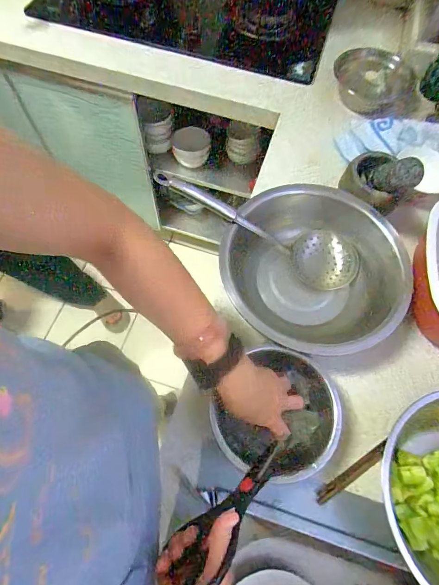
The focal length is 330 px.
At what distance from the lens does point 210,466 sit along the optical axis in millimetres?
444

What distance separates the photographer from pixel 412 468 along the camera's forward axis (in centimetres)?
44.4

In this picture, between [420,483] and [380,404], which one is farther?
[380,404]

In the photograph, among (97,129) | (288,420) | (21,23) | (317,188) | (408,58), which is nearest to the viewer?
(288,420)

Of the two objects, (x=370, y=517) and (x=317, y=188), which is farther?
(x=317, y=188)

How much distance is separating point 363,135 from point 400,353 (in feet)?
1.52

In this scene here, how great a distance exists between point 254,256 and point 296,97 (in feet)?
1.50

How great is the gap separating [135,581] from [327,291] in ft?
1.44

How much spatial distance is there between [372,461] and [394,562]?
11.1 cm

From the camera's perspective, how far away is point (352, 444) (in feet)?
1.54

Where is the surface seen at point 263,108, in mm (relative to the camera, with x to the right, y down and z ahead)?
(99, -414, 750)

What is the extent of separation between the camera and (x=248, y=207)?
52.6 cm

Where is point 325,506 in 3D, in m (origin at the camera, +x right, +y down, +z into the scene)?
(0.141, 0.285, 0.445)

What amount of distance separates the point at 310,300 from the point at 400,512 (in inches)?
11.84

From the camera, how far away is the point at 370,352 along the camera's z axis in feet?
1.69

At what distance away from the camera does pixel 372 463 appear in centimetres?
46.2

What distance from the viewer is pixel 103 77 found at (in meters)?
0.78

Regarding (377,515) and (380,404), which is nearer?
(377,515)

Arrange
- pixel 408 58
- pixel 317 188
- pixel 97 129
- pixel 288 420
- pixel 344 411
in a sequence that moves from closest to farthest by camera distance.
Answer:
pixel 288 420
pixel 344 411
pixel 317 188
pixel 97 129
pixel 408 58

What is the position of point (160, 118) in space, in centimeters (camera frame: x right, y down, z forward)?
(-16.0, -47.5, 91.5)

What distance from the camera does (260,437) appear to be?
41.9 centimetres

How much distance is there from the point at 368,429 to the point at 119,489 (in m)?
0.35

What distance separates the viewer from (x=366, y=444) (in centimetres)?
47.0
